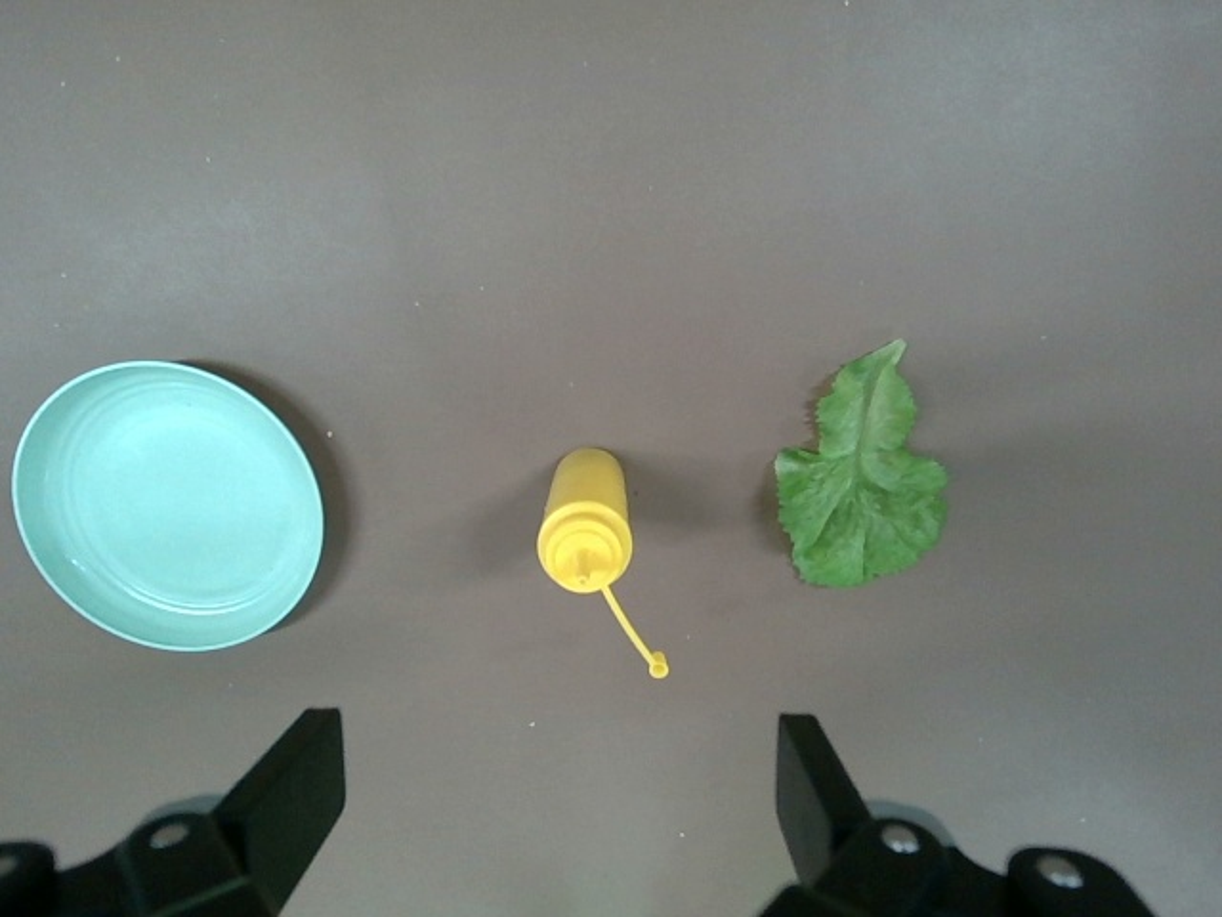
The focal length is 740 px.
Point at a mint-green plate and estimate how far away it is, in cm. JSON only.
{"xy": [167, 501], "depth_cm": 49.6}
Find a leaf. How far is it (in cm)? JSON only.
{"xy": [863, 507], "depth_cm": 50.0}
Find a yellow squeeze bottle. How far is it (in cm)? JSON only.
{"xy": [583, 533], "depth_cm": 35.5}
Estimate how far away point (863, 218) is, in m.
0.463
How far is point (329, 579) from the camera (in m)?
0.518
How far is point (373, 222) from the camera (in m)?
0.459
